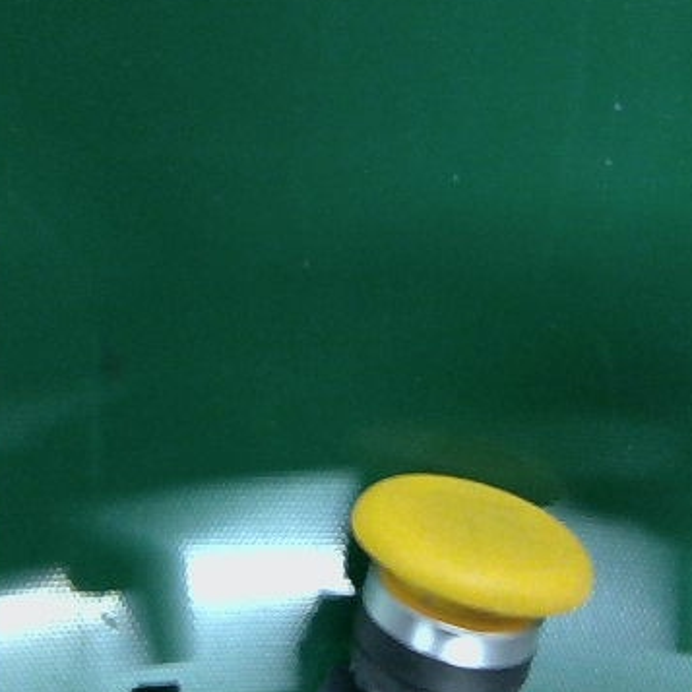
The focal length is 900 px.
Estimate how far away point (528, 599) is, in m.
0.133
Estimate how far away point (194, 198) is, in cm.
14.5
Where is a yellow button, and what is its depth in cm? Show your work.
Position in the image: (464, 543)
Endpoints: (353, 520), (592, 572)
Apparent span = √((592 - 353)² + (572 - 520)²) = 245 px
Actual span ≈ 3.8 cm
Distance from the camera = focal length · actual span / apparent span = 900 · 3.8 / 245 = 14.0 cm
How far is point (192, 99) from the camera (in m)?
0.142
